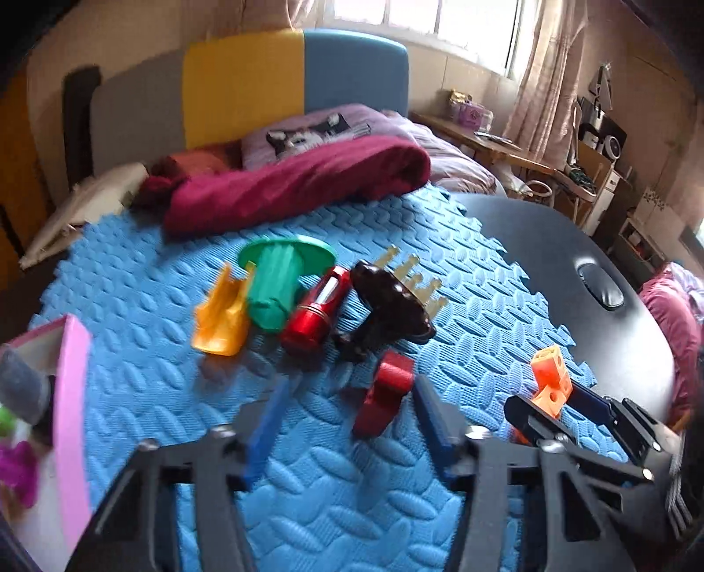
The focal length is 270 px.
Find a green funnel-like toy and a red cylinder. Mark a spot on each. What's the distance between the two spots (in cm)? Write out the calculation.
Green funnel-like toy: pixel (282, 261), depth ≈ 16.8 cm
Red cylinder: pixel (313, 316), depth ≈ 15.4 cm
Gap in the image plane ≈ 4.2 cm
Depth gap = 16.8 - 15.4 = 1.4 cm
Total distance = √(gap in the image plane² + depth gap²) = √(4.2² + 1.4²) = 4.4 cm
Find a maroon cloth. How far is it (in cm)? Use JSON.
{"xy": [372, 167], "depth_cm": 25.8}
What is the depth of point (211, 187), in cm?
23.4
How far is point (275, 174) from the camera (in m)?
0.26
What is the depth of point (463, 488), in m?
0.06
